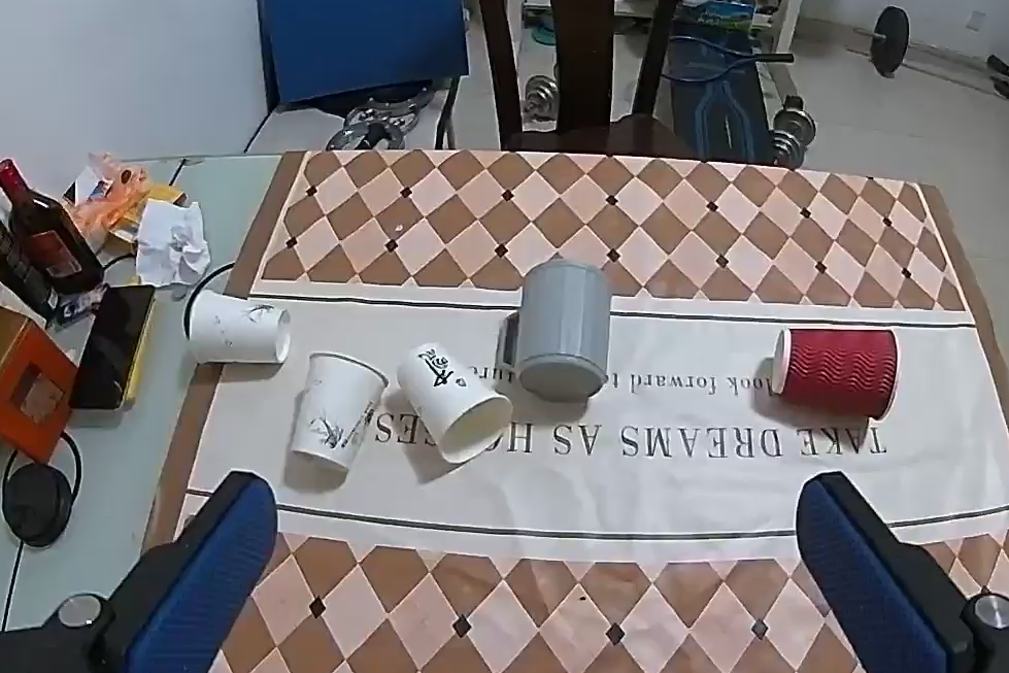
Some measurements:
Toward the orange box at pixel column 9, row 375: must the red ribbed cup at pixel column 839, row 371 shift left or right in the frame?
Left.
If the grey cup at pixel column 559, row 329 were picked up and set down at the orange box at pixel column 9, row 375, which way would it have moved across the image: left or right?
Left.
Quick check: is the grey cup at pixel column 559, row 329 more than 1 inch wide? True or false?
True.
